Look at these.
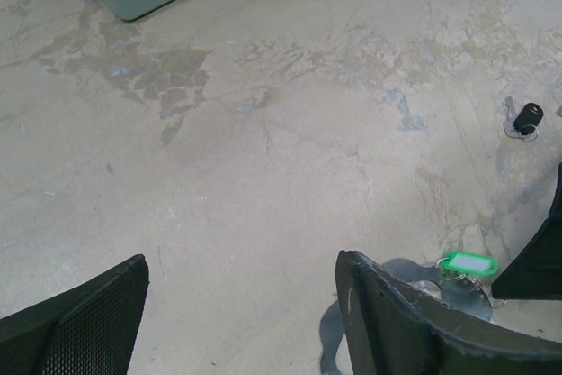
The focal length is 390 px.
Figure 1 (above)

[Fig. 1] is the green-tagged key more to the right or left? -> right
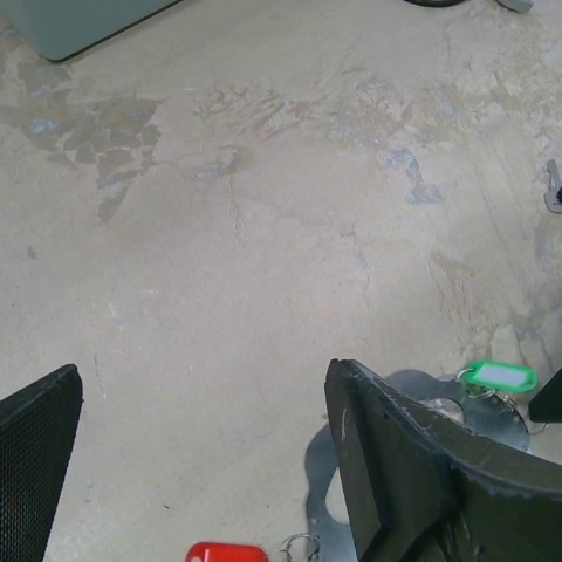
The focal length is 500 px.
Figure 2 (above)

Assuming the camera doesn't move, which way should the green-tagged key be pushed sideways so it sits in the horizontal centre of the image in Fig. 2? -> left
